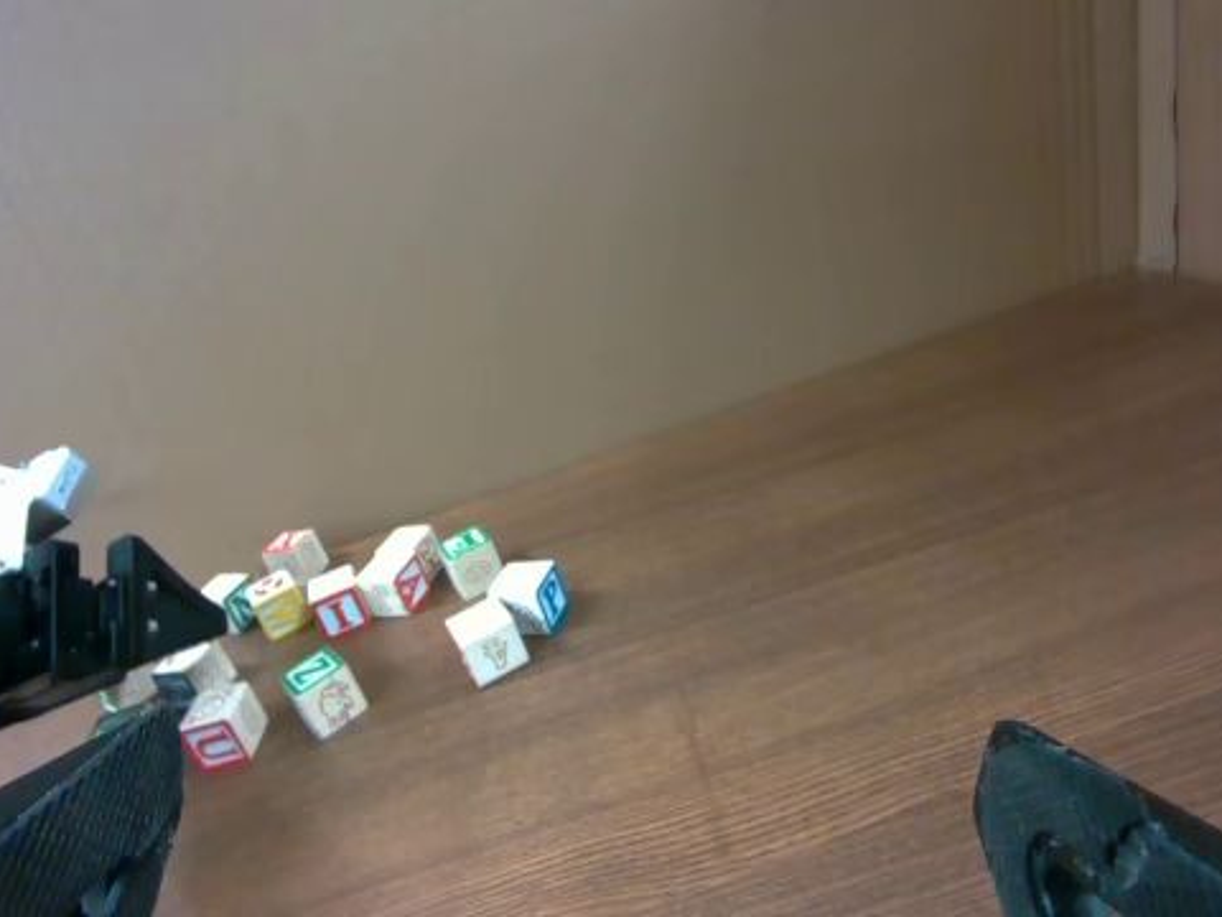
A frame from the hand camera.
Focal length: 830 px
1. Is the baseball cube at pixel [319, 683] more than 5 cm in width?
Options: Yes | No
No
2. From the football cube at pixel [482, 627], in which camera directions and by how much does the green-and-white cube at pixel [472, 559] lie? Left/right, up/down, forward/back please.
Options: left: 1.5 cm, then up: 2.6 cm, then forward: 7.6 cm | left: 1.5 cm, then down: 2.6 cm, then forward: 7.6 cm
left: 1.5 cm, then up: 2.6 cm, then forward: 7.6 cm
